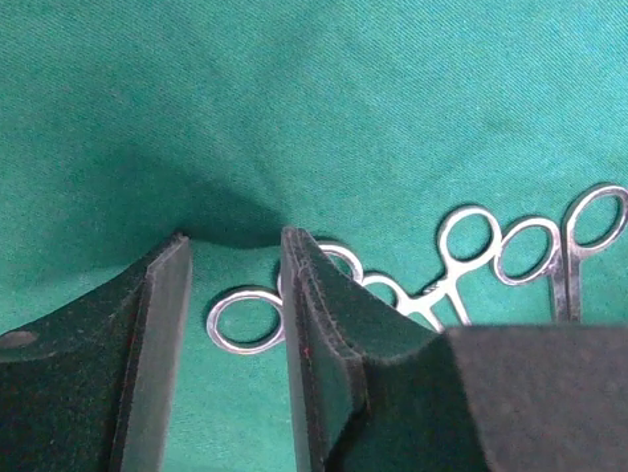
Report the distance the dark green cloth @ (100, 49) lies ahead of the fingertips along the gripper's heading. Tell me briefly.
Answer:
That'd be 1.6cm.
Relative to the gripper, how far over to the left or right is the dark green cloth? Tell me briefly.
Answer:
2.9cm left, roughly.
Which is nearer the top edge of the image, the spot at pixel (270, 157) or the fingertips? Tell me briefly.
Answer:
The spot at pixel (270, 157) is nearer the top of the image than the fingertips.
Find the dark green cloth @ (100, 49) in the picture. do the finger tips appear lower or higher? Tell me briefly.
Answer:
The finger tips are lower in the picture.
